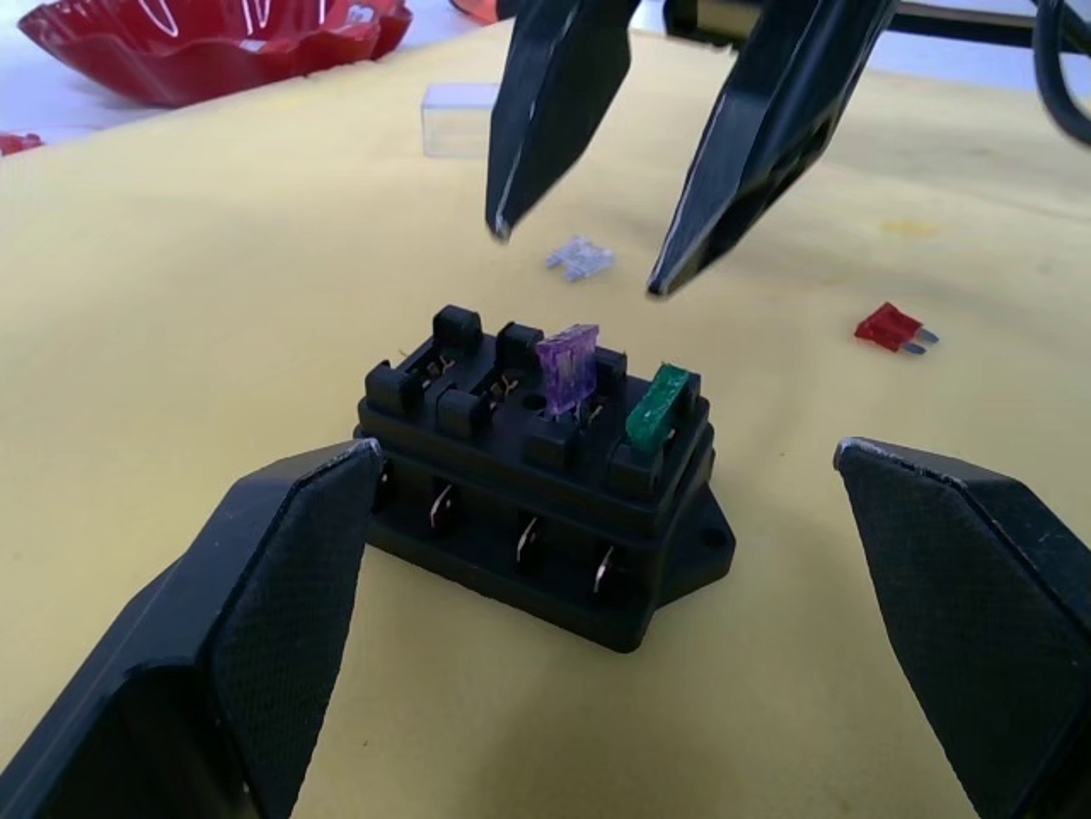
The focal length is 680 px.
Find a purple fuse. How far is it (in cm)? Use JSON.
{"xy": [566, 367], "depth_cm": 12.5}
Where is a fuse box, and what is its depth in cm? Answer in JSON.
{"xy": [541, 497], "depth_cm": 12.3}
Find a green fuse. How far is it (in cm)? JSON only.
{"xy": [660, 405], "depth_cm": 12.0}
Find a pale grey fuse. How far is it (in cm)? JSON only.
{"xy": [580, 260], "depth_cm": 23.1}
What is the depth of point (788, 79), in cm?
10.3
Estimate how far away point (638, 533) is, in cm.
11.6
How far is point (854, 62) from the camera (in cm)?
10.9
